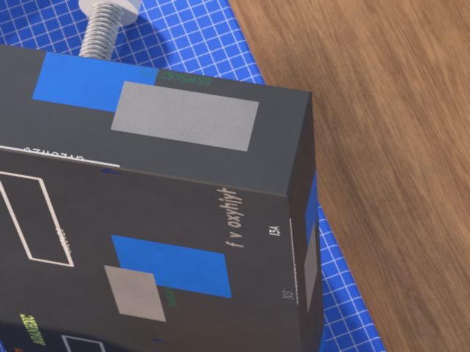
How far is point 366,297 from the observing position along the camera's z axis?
177.2cm

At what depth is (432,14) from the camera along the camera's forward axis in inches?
75.83

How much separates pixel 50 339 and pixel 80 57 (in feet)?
0.752

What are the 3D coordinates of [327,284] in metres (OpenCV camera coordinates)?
(0.054, 0.063, 0.987)

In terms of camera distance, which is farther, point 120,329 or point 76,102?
point 120,329

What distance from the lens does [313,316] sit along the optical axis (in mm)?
873

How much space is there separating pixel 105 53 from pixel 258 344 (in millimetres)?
266

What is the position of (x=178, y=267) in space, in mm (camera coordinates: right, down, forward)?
(-26, 42, 783)

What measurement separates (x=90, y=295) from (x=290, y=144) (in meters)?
0.179

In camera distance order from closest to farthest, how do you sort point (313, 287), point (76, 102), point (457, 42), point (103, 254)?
point (76, 102), point (103, 254), point (313, 287), point (457, 42)

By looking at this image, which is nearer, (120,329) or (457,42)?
(120,329)

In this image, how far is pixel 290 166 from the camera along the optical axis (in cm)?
69.9

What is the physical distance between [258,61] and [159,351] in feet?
3.442

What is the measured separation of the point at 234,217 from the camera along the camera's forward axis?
72.1cm

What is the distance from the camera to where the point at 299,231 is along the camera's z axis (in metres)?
0.752

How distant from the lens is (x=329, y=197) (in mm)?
1828

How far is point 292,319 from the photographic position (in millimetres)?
809

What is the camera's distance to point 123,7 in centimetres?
105.8

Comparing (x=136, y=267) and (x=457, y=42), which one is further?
(x=457, y=42)

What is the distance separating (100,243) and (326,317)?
0.236 metres

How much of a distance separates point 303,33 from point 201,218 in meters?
1.213

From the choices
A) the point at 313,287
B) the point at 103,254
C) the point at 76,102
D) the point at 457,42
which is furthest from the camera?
the point at 457,42

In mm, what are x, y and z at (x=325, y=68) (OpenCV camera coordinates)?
(101, -120, 1903)
